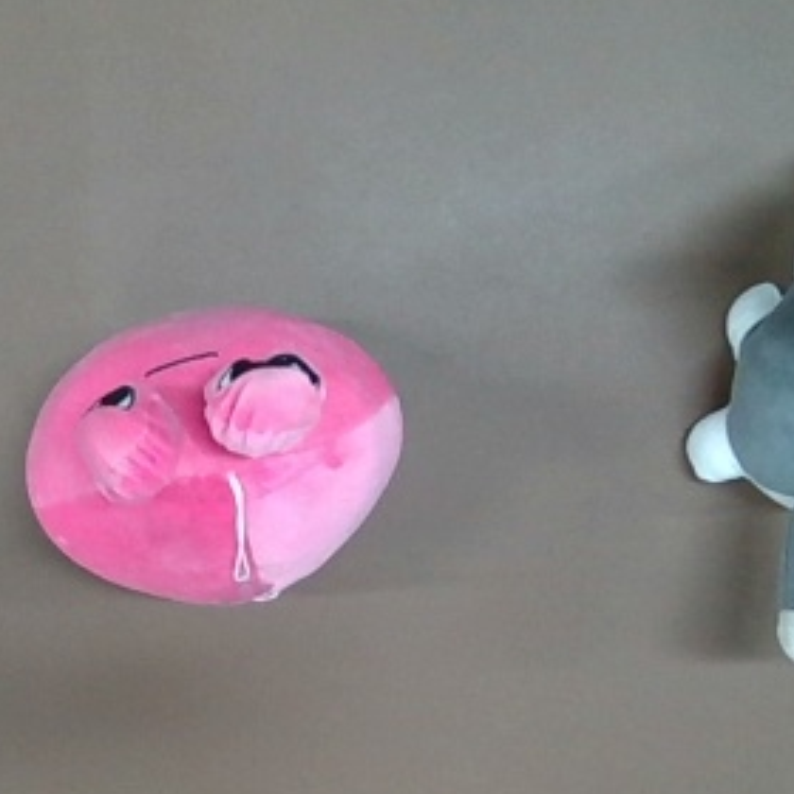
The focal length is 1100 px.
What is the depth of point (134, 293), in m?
0.623
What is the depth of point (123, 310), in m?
0.625
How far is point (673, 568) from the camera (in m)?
0.639
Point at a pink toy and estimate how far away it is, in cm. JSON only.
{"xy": [216, 455], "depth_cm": 48.3}
